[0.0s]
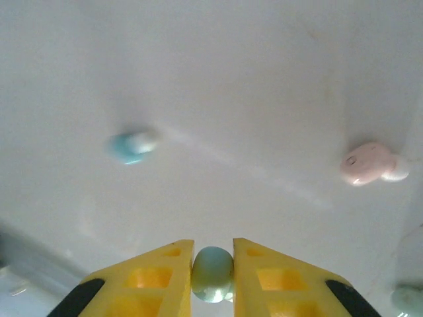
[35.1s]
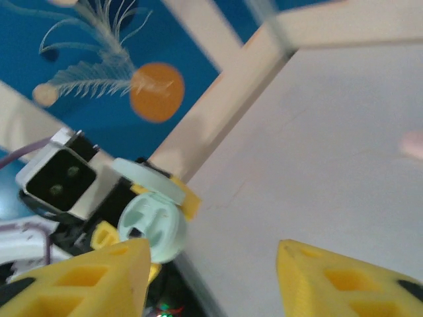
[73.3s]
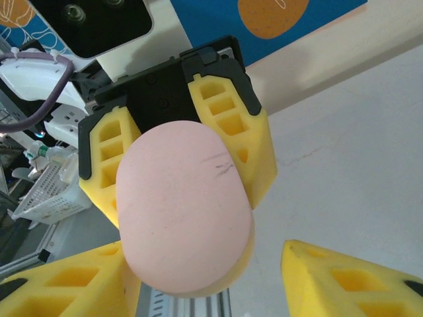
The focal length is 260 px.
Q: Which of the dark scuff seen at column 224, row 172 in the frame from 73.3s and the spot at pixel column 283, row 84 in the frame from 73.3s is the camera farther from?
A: My answer is the spot at pixel column 283, row 84 in the frame from 73.3s.
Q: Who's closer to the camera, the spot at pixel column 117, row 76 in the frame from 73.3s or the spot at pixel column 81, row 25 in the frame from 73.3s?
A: Going with the spot at pixel column 81, row 25 in the frame from 73.3s.
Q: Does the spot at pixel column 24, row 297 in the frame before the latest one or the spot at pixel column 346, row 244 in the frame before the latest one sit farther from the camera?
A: The spot at pixel column 346, row 244 in the frame before the latest one, by depth.
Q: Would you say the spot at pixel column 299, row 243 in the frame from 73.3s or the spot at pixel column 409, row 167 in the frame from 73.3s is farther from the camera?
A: The spot at pixel column 409, row 167 in the frame from 73.3s is deeper.
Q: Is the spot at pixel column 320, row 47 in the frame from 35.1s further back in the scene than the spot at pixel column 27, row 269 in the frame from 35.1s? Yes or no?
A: Yes
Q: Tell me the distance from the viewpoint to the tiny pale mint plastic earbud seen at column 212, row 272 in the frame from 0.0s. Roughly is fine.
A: 8 cm.
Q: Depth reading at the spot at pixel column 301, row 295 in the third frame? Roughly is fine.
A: 8 cm or so.
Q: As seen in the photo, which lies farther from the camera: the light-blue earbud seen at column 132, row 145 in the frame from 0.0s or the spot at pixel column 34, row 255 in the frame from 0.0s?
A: The spot at pixel column 34, row 255 in the frame from 0.0s, it's more distant.
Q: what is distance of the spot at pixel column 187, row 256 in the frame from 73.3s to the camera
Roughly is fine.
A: The spot at pixel column 187, row 256 in the frame from 73.3s sits about 7 cm away.
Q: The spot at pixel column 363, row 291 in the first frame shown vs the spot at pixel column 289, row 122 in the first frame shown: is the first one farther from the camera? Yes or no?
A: Yes
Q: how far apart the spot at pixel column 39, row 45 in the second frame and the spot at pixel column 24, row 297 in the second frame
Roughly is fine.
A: Around 69 cm, point to point.
